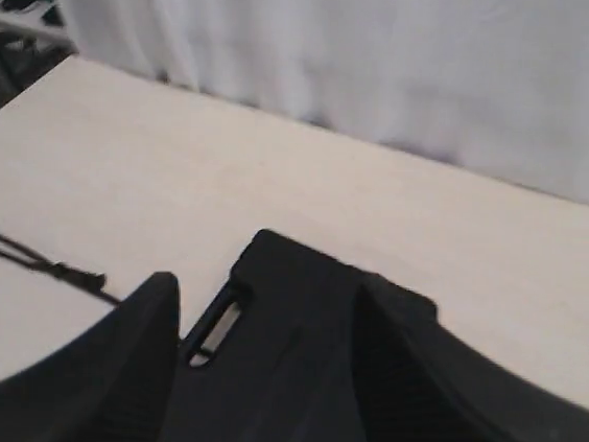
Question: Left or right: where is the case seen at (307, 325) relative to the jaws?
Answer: Right for the case seen at (307, 325).

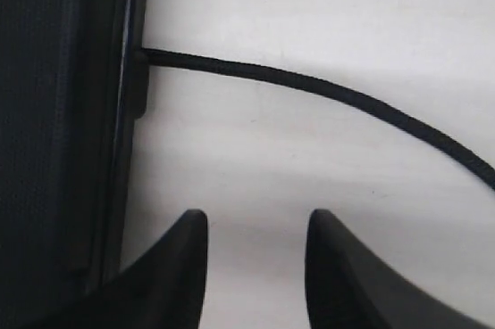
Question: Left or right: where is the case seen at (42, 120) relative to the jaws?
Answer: Left for the case seen at (42, 120).

